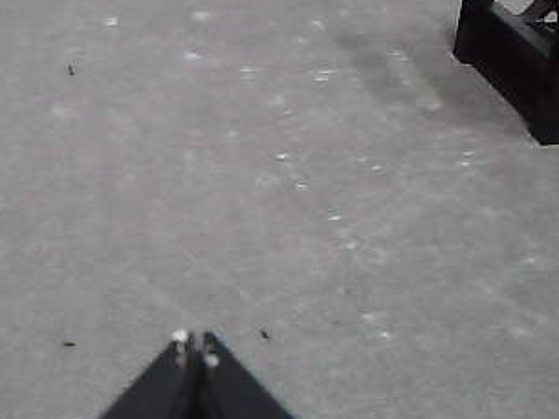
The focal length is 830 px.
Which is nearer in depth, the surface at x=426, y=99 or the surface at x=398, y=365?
the surface at x=398, y=365
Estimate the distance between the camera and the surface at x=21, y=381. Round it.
28 cm
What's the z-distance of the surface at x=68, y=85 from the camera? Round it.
47 cm
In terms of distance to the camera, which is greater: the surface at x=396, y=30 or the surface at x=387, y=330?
the surface at x=396, y=30
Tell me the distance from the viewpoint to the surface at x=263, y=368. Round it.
30 cm
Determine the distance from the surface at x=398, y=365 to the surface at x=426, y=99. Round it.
22 cm
